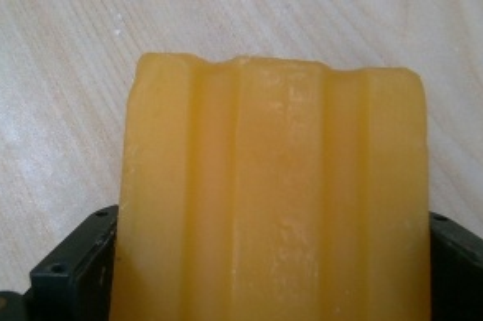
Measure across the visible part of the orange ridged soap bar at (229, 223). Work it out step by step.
Physical size ≈ 6.4 cm
Edges: (117, 223), (429, 223)
Apparent size = 429 - 117 = 312 px
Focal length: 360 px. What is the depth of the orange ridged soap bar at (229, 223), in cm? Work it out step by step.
Depth = focal length * physical size / apparent size = 360 * 6.4 / 312 = 7.4 cm
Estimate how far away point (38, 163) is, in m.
0.109
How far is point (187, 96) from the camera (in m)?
0.071
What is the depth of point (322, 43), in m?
0.118
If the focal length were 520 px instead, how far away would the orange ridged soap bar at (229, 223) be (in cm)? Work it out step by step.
Depth = focal length * physical size / apparent size = 520 * 6.4 / 312 = 10.7 cm
